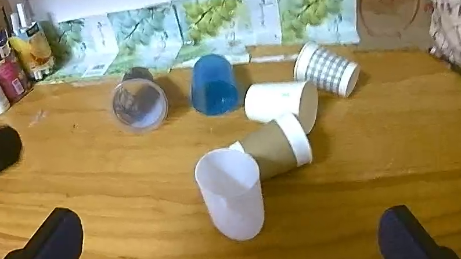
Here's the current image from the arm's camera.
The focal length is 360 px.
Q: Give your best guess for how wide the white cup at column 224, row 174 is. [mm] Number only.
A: 57
